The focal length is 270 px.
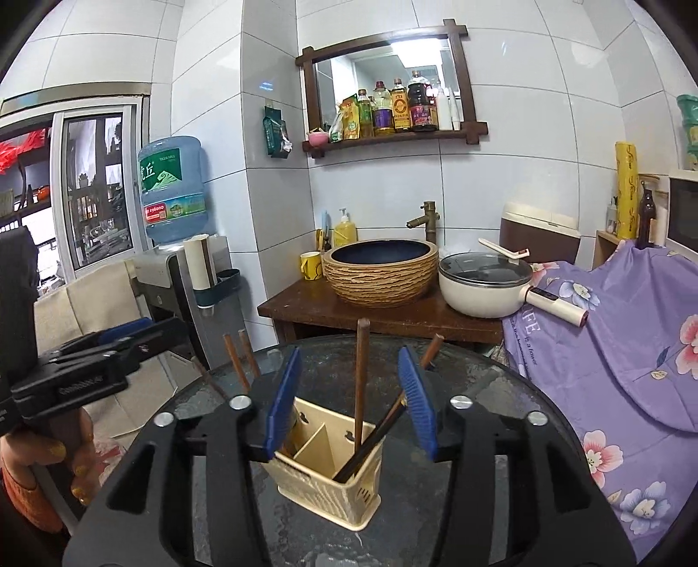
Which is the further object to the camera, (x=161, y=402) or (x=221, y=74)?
(x=161, y=402)

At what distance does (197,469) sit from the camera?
0.30 meters

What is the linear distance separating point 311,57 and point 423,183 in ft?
2.64

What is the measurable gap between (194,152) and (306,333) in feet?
2.65

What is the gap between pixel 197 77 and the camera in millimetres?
760

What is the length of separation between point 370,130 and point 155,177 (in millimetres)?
820

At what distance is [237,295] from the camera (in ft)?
3.38

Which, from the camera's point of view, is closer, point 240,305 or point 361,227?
point 240,305

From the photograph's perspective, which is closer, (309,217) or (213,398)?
(213,398)

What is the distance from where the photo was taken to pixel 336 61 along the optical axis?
91.9 cm

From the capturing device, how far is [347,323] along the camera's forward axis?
2.539ft

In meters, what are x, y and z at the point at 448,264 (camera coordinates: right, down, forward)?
(0.288, -0.049, 0.738)

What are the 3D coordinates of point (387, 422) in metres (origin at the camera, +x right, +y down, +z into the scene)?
(0.032, 0.115, 0.197)

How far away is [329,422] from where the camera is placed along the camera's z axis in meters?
0.25

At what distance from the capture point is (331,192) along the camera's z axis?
1.16 metres

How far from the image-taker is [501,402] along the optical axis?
38.9 centimetres

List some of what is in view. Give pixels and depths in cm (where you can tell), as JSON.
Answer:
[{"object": "purple flowered cloth", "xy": [610, 349]}, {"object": "cream utensil holder", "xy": [322, 488], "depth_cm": 18.4}]

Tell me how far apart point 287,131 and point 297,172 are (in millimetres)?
196
